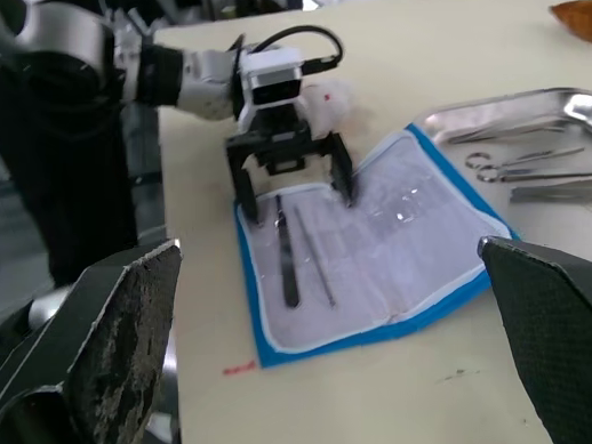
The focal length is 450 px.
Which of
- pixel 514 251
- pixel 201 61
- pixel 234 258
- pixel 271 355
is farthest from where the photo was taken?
pixel 201 61

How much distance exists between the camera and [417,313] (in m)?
0.29

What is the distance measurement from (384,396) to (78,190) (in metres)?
0.69

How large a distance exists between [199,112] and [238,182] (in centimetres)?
11.8

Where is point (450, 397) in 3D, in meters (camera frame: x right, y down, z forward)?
(0.089, 0.101, 0.260)

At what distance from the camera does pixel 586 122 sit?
443mm

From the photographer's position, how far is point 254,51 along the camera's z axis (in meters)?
0.38

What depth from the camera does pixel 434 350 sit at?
28.1cm

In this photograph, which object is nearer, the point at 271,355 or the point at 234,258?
the point at 271,355

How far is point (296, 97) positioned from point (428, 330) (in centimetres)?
21.5

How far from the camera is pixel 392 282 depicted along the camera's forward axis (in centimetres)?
31.2

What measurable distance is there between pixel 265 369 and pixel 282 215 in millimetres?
138

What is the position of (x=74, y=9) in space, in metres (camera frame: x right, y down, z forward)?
(-0.191, -0.184, 0.386)

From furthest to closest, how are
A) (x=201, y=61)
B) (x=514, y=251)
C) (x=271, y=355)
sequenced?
(x=201, y=61)
(x=271, y=355)
(x=514, y=251)

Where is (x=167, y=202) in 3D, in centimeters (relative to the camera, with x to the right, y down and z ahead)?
(-11.7, -1.8, 41.1)

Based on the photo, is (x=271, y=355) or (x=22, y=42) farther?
(x=22, y=42)

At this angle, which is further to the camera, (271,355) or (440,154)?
(440,154)

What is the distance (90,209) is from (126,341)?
847mm

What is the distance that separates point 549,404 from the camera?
0.253 ft

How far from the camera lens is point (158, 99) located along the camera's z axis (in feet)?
1.44

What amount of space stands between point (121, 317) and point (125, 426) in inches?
0.65

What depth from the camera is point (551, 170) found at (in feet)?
1.31

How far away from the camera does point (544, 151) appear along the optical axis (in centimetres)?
42.3
